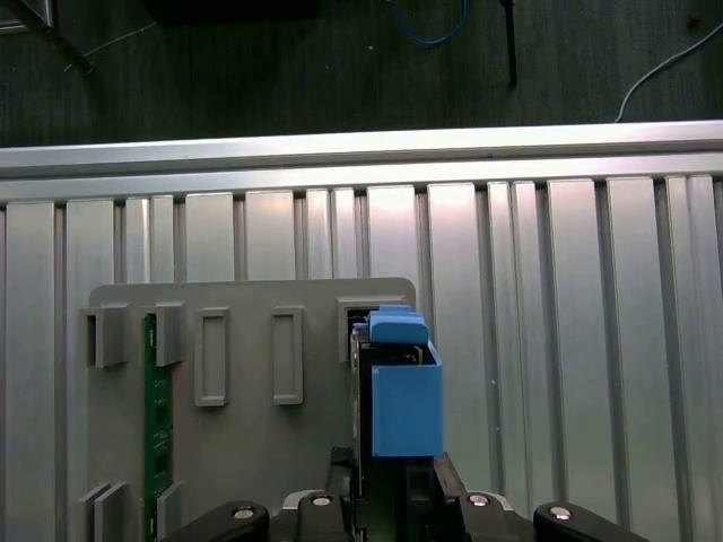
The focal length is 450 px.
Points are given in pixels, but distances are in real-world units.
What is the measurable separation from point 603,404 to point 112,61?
52.60 inches

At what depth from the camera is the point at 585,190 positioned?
0.293m

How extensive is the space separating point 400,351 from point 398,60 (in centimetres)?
116.4

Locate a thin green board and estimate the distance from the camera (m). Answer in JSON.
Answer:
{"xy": [156, 429], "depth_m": 0.258}

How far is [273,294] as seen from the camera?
0.914 feet

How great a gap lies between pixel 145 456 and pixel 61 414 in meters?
0.080

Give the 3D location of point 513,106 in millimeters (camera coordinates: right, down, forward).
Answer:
(389, -436, 1140)

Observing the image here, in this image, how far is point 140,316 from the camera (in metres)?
0.274

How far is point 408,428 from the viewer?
0.129 m

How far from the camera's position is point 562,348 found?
0.287 m

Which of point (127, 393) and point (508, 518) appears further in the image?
point (127, 393)

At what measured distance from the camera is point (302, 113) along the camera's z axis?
113.3 cm

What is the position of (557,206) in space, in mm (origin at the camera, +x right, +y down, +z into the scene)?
(129, -46, 293)

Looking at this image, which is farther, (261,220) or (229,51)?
(229,51)

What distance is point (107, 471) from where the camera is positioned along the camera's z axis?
0.274m

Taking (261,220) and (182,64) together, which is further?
(182,64)

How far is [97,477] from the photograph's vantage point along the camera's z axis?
27.4 cm

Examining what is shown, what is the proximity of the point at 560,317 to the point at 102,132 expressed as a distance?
4.008 feet

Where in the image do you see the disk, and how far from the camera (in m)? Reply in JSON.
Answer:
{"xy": [403, 390], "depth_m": 0.129}
